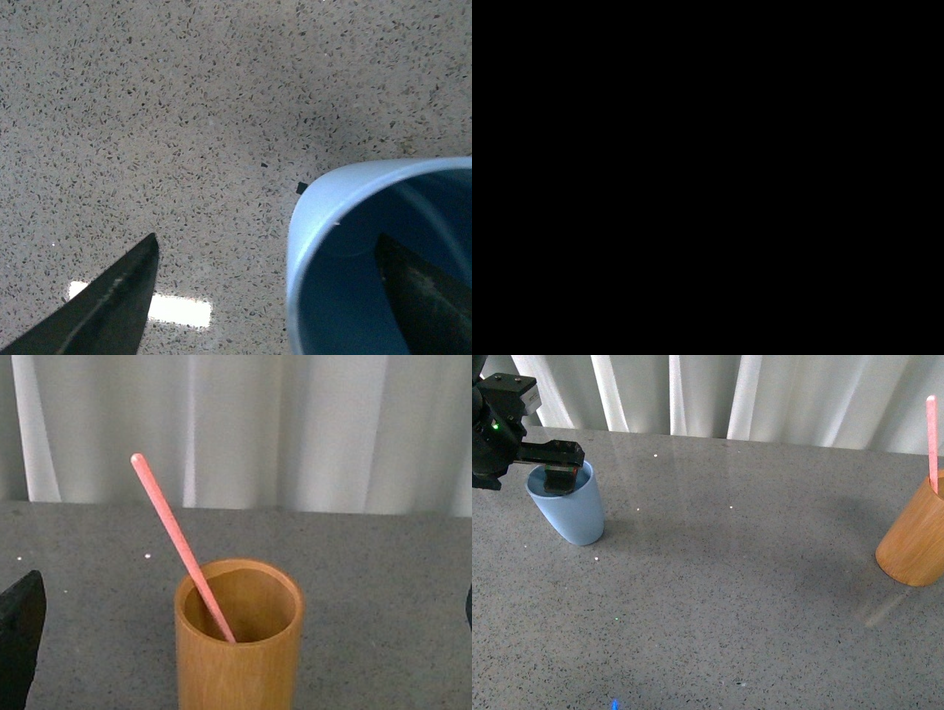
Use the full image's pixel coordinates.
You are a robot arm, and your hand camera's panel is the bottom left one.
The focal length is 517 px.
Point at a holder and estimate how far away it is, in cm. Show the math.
Location: (236, 699)
Edges: (177, 666), (296, 666)
Size in pixels = 296 − 177 = 119 px
Real size ≈ 7.5 cm
Depth = focal length × real size ÷ size in pixels = 517 × 7.5 ÷ 119 = 32.6 cm
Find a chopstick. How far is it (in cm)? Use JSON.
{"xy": [179, 534], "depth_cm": 33.3}
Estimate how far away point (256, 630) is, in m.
0.372
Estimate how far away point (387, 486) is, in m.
0.618
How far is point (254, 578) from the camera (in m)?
0.357
